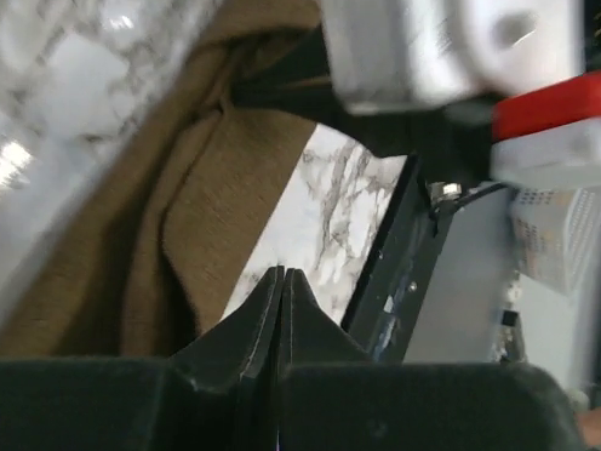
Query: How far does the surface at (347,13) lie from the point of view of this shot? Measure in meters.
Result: That's 0.087 m.
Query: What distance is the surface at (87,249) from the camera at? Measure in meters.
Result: Looks like 0.185 m.
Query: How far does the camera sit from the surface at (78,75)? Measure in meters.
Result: Close to 0.182 m.
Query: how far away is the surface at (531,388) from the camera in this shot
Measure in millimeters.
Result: Close to 33 mm.
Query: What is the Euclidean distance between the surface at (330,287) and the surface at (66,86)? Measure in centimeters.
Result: It's about 23.2 cm.
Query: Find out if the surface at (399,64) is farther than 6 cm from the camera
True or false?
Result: true
